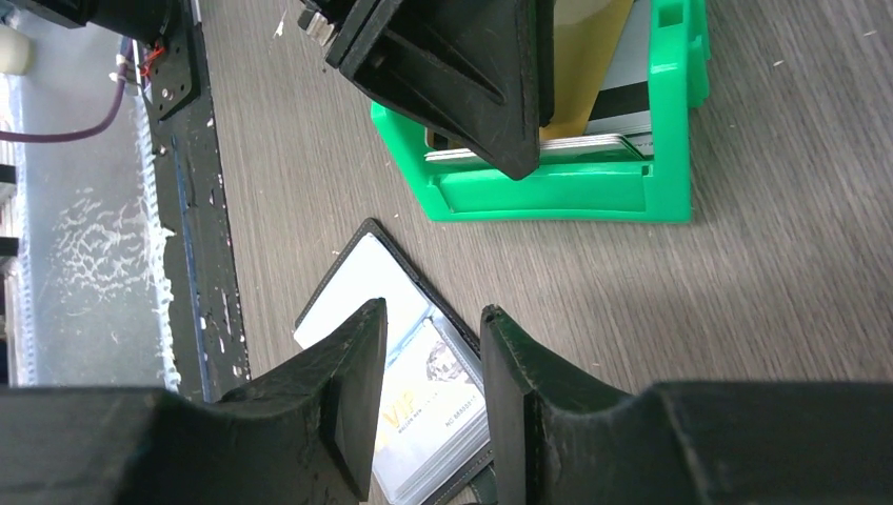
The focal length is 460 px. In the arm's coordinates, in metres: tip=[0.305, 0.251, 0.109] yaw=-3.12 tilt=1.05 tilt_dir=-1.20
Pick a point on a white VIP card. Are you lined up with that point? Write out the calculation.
White VIP card: at (437, 389)
Going straight down, the gripper lands at: (533, 307)
Gap right in the image: about -0.049 m
Gap up in the image: about -0.045 m
Image right, in the arm's axes = (cos(yaw), sin(yaw)) = (cos(-3.12), sin(-3.12)) = (-1.000, -0.022)
Image up, in the arm's axes = (-sin(yaw), cos(yaw)) = (0.022, -1.000)
Move = gap right * image right + gap up * image up = -0.049 * (-1.000, -0.022) + (-0.045) * (0.022, -1.000) = (0.048, 0.046) m
Target = tip + move = (0.305, 0.251) + (0.048, 0.046) = (0.353, 0.297) m
Length of the move = sqrt(0.048^2 + 0.046^2) = 0.066 m
Lined up (within 0.02 m)? 0.066 >= 0.02, so no
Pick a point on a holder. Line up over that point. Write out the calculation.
Holder: at (348, 284)
Going straight down, the gripper lands at: (533, 307)
Gap right in the image: about -0.119 m
Gap up in the image: about 0.013 m
Image right, in the arm's axes = (cos(yaw), sin(yaw)) = (cos(-3.12), sin(-3.12)) = (-1.000, -0.022)
Image up, in the arm's axes = (-sin(yaw), cos(yaw)) = (0.022, -1.000)
Move = gap right * image right + gap up * image up = -0.119 * (-1.000, -0.022) + 0.013 * (0.022, -1.000) = (0.119, -0.010) m
Target = tip + move = (0.305, 0.251) + (0.119, -0.010) = (0.424, 0.241) m
Length of the move = sqrt(0.119^2 + (-0.010)^2) = 0.119 m
Lined up to begin with (within 0.02 m)? 0.119 >= 0.02, so no
